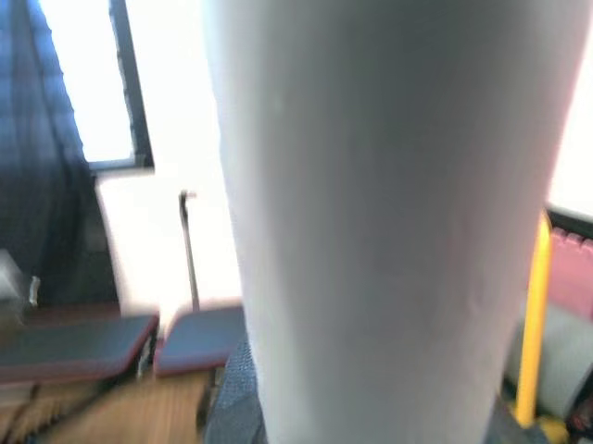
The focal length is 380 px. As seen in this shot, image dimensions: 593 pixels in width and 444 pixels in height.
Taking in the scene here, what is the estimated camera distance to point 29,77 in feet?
3.558

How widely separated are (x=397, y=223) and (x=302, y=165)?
1.3 centimetres

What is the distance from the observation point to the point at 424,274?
46 millimetres

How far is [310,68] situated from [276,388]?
2.04 inches

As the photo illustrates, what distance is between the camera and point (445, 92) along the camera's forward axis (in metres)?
0.039

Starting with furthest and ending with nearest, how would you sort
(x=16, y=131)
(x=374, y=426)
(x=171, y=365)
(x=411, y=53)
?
1. (x=16, y=131)
2. (x=171, y=365)
3. (x=374, y=426)
4. (x=411, y=53)

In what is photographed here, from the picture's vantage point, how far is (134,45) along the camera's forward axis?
110.2cm

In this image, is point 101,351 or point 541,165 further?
point 101,351

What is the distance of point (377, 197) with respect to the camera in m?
0.043

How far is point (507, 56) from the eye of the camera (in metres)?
0.038

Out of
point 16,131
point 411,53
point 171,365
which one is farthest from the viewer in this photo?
point 16,131

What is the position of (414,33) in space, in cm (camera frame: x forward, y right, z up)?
(3.7, 1.2, 1.8)

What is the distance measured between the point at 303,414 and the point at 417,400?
0.061 ft

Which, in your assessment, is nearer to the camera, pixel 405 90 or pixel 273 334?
pixel 405 90

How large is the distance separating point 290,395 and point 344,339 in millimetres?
18

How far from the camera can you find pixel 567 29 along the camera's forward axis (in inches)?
1.54

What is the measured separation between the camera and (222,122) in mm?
52

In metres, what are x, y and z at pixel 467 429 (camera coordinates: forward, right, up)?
(0.064, 0.030, -0.037)

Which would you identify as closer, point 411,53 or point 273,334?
point 411,53

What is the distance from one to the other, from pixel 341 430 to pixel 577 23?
0.210ft

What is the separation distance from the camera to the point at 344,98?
40mm

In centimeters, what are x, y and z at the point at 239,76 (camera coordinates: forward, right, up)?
(4.5, -0.7, 1.7)
